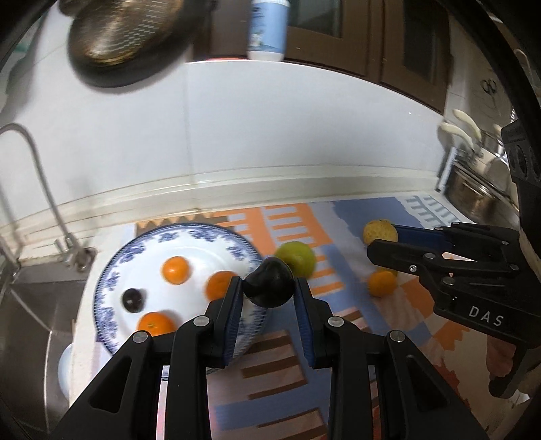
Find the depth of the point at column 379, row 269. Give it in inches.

10.1 inches or so.

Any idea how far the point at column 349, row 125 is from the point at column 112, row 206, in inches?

18.0 inches

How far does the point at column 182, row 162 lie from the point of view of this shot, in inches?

11.9 inches from the camera.

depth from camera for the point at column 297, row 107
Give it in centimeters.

Roughly 29.5 centimeters from the viewpoint.

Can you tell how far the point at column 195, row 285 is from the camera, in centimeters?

22.2 centimeters from the camera.

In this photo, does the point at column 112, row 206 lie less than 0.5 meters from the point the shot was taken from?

yes

